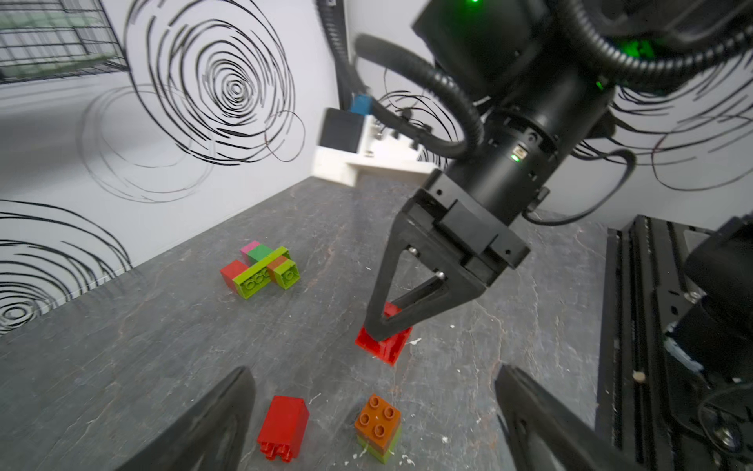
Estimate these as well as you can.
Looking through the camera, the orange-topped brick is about 23.9 cm away.
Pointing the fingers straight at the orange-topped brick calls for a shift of 0.3 cm right and 15.9 cm down.
